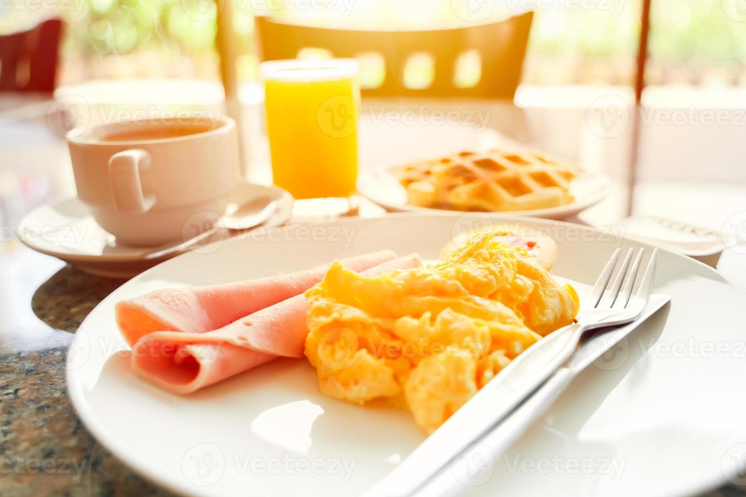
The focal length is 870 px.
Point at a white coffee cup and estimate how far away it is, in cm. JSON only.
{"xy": [155, 175], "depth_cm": 47.6}
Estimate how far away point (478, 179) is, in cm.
55.0
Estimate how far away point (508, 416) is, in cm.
30.8
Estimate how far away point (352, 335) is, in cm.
35.4
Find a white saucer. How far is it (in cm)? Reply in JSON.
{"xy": [103, 247], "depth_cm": 48.5}
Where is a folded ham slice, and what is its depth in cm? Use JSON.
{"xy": [230, 344], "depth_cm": 34.4}
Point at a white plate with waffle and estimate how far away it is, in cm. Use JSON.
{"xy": [487, 185], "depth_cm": 54.3}
